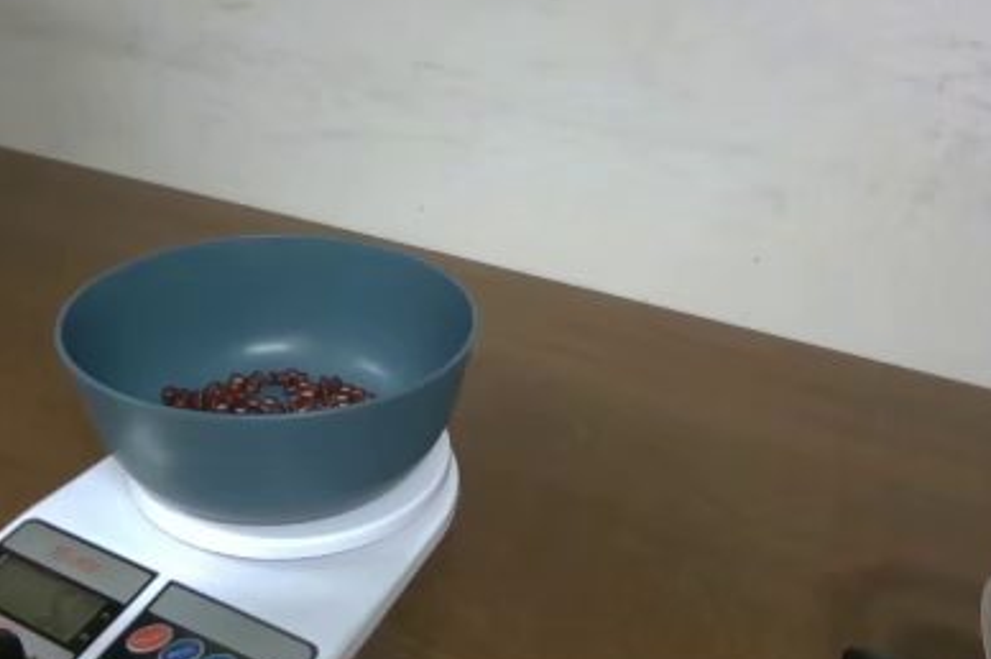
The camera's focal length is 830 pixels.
[request] A vertical line starts at the photo's centre and slides sideways. To reach a side edge without ever crossing the bowl at x=323, y=305, which way should it slide, right or left?
[reply] right
[request] If something struck the bowl at x=323, y=305 on its right as seen in the photo, would the bowl at x=323, y=305 move toward the middle or the edge of the frame?
[reply] the edge
